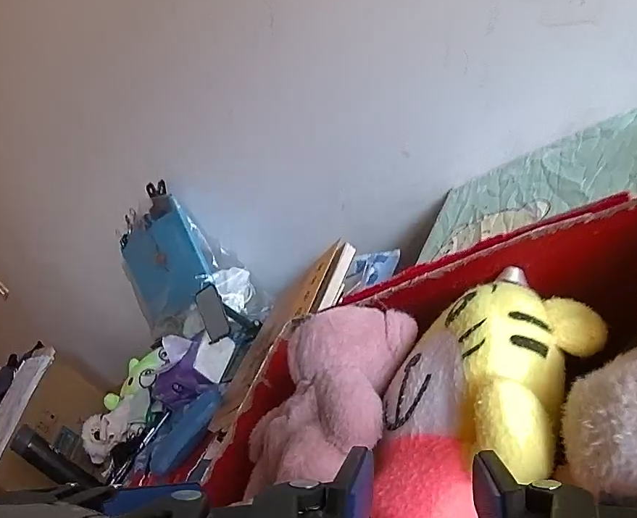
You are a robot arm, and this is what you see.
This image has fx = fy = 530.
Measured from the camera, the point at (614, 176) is 18 inches away.
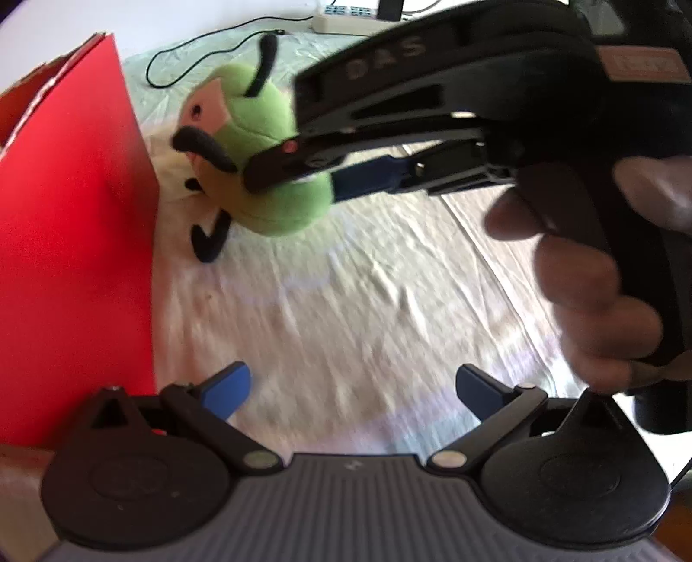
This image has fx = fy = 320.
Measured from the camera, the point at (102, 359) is 4 inches away.
